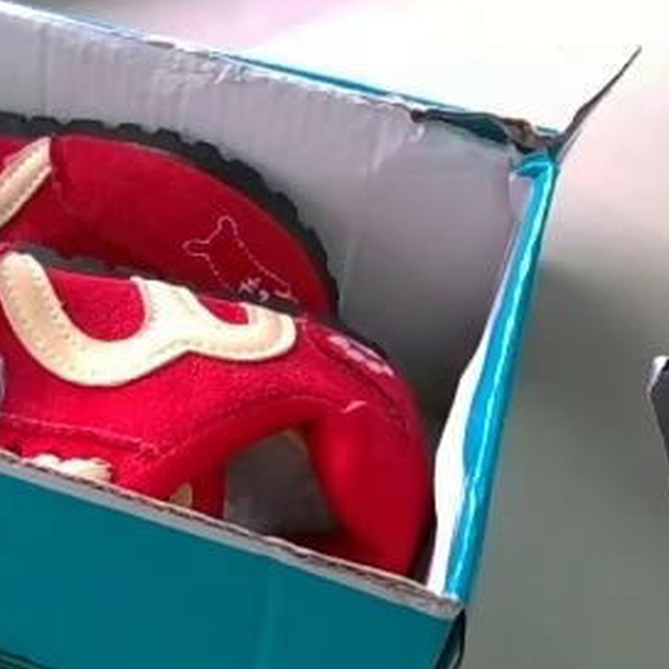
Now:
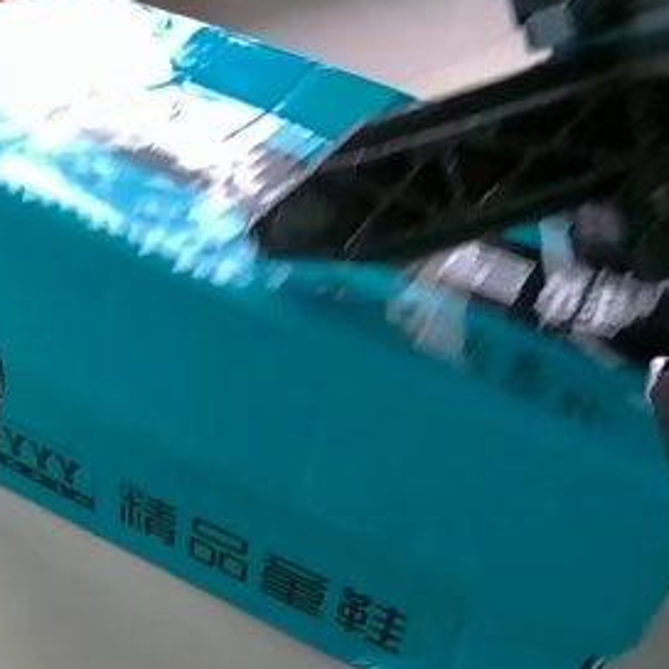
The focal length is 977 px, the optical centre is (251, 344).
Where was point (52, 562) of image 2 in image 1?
out of view
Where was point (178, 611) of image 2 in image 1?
out of view
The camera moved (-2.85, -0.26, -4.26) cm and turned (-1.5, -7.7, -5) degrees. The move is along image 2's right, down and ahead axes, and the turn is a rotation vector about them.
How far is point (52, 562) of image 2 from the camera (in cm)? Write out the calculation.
Same point in image 1: out of view, so can't triangulate
Estimated depth ≈ 23.7 cm
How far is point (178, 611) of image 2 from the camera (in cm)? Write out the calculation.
Same point in image 1: out of view, so can't triangulate
Estimated depth ≈ 23.0 cm
